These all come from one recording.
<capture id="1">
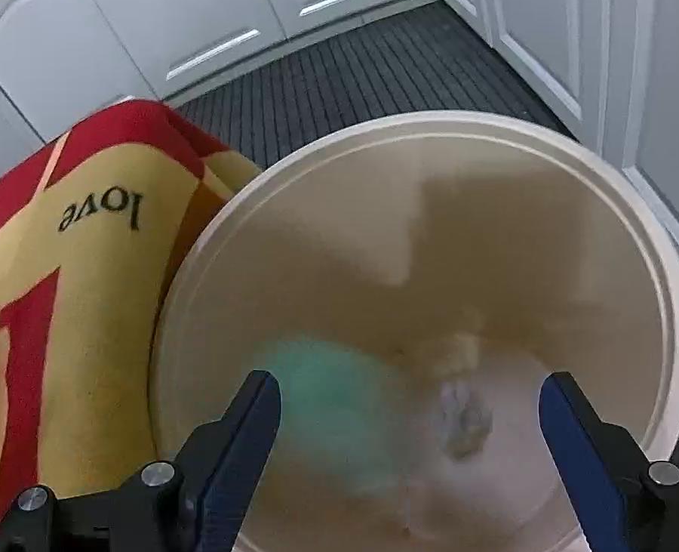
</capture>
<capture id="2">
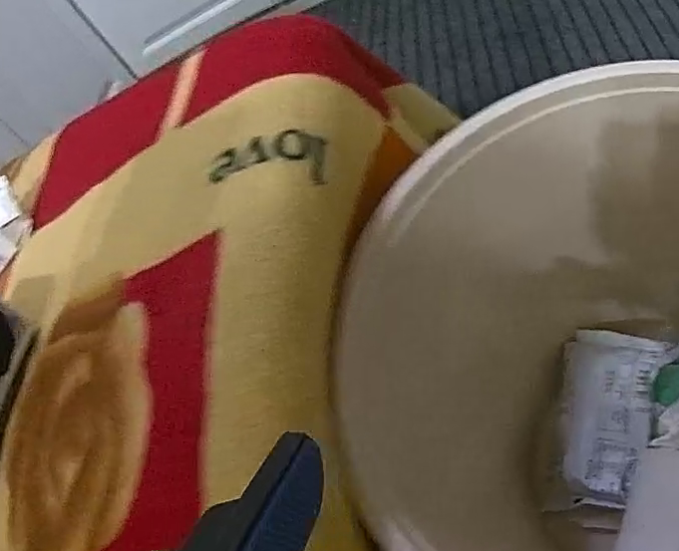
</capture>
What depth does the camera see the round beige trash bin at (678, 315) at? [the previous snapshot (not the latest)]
Roughly 14.9 cm from the viewpoint.

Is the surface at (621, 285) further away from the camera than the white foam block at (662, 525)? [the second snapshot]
Yes.

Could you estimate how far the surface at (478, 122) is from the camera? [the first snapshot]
Roughly 24.6 cm from the viewpoint.

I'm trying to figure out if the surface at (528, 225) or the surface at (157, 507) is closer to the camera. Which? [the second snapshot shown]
It looks like the surface at (157, 507) is nearer.

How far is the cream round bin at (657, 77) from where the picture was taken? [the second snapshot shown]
About 25.4 cm from the camera.

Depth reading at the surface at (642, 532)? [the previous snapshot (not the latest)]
Close to 5.6 cm.

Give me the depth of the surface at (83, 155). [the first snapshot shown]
Looks like 26.1 cm.

